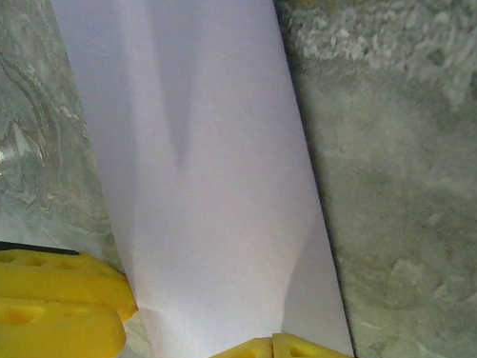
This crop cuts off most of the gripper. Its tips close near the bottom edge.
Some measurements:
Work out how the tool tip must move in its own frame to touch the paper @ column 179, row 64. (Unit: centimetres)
left: 2.3 cm; up: 6.6 cm; forward: 2.6 cm

